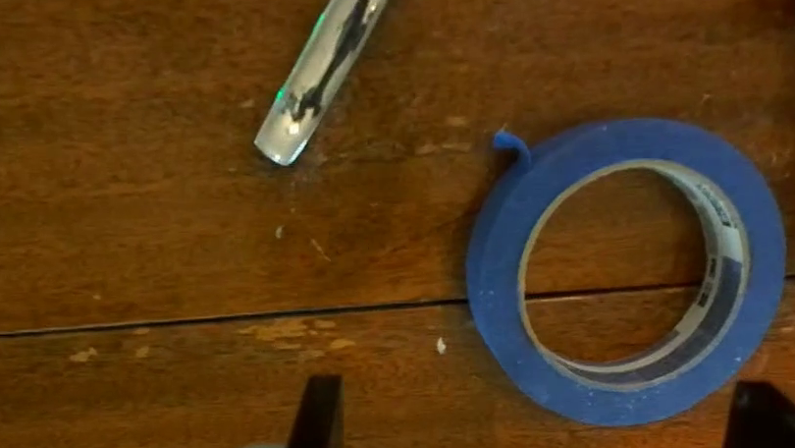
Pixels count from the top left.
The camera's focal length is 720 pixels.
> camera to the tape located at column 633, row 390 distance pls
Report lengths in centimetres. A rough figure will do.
26 centimetres.
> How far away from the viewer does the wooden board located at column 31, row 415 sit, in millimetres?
268 millimetres.
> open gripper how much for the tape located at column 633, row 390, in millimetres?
111 millimetres.
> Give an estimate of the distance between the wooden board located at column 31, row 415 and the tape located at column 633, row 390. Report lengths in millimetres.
221 millimetres.
